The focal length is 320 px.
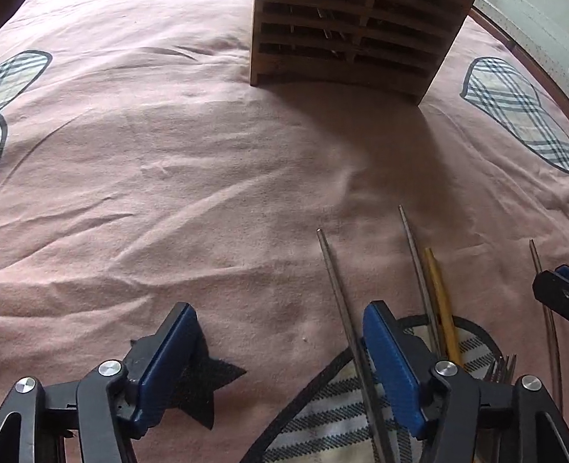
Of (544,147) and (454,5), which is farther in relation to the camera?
(544,147)

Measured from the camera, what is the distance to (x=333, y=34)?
179 millimetres

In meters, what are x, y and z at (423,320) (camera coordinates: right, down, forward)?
(0.068, 0.043, 0.139)

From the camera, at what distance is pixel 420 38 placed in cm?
17.8

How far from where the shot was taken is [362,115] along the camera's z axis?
8.08 inches

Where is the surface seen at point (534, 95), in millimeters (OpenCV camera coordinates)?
(341, -181, 298)

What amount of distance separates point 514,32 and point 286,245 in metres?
0.607

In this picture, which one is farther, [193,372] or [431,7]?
[431,7]

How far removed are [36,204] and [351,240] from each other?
17.2 cm

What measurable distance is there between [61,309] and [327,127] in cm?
18.1

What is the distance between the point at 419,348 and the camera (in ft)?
0.276

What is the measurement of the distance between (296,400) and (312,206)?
9.4cm

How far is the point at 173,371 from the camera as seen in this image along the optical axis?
90mm

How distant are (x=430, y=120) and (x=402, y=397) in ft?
0.706

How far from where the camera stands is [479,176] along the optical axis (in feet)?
0.650

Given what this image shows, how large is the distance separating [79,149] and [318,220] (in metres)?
0.146

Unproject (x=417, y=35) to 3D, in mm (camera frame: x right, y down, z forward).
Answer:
(94, -136, 176)

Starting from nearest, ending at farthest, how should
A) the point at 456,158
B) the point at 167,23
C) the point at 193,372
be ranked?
the point at 193,372 → the point at 456,158 → the point at 167,23

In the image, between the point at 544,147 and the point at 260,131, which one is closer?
the point at 260,131

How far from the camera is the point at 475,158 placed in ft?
0.685

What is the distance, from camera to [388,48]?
18.8cm

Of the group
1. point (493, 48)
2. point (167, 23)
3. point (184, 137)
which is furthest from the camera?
point (493, 48)

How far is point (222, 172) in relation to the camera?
0.163 meters
